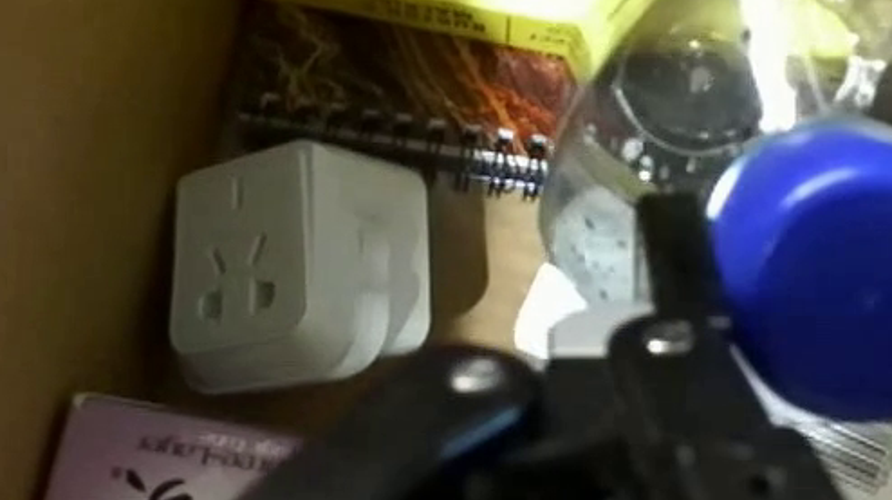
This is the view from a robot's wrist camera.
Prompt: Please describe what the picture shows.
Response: The picture shows a close view of several items, including a plug adapter, a spiral-bound notebook, a transparent bottle with a cap and part of a pink package, with a dark gripper in the foreground.

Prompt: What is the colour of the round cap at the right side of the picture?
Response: Bright blue

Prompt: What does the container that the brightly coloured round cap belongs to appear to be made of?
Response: It appears to be made of clear plastic.

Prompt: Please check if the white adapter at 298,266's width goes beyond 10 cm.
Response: no

